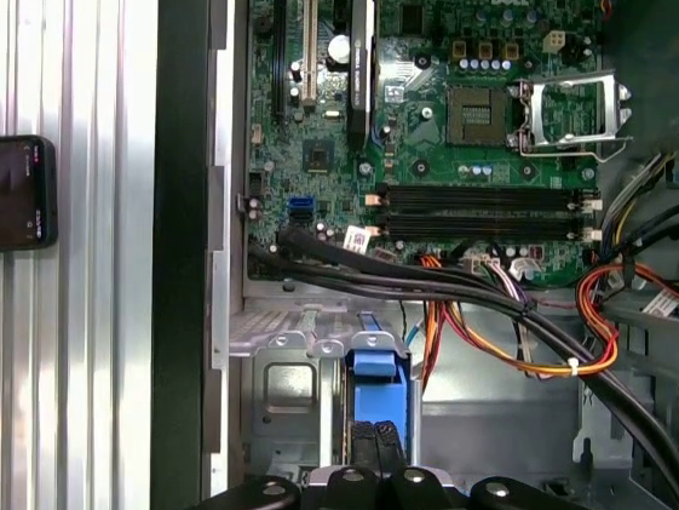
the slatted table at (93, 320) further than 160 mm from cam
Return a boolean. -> True
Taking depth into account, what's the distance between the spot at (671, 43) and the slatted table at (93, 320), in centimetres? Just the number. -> 41.4
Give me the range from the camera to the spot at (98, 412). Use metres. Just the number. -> 0.348
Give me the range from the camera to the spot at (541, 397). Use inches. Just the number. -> 13.8
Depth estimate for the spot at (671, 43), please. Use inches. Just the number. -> 10.6
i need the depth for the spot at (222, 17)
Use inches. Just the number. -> 7.1
